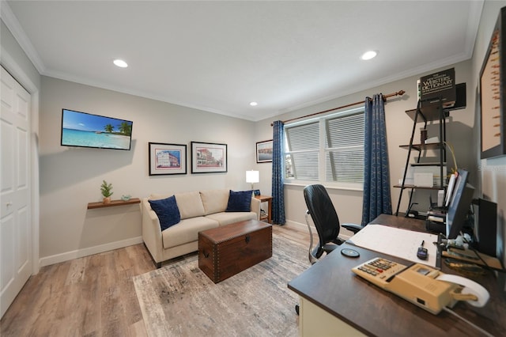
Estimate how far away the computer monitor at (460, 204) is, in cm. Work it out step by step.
Opposite edges: (468, 171), (448, 238)
Actual size: about 35.1 cm
Apparent size = sqrt((468 - 448)^2 + (238 - 171)^2) = 70 px
Focal length: about 190 px
Distance = focal length * actual size / apparent size = 190 * 35.1 / 70 = 95.3 cm
